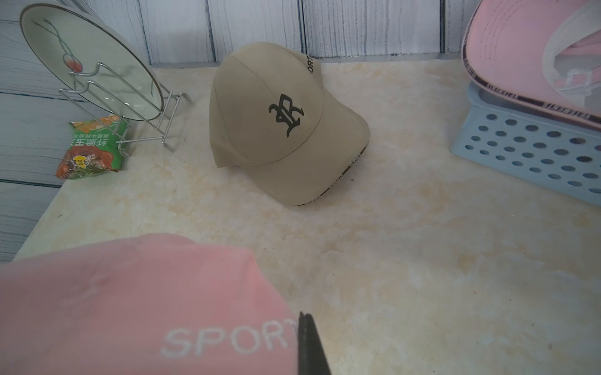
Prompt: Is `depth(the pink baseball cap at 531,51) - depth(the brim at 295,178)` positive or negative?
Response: negative

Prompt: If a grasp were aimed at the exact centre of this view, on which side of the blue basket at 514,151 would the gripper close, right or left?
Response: left

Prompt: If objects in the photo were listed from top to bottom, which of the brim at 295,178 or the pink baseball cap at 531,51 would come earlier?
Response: the pink baseball cap

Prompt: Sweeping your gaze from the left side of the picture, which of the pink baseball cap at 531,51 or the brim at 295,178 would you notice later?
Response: the pink baseball cap

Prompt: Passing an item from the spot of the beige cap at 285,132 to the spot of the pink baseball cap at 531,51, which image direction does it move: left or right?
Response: right

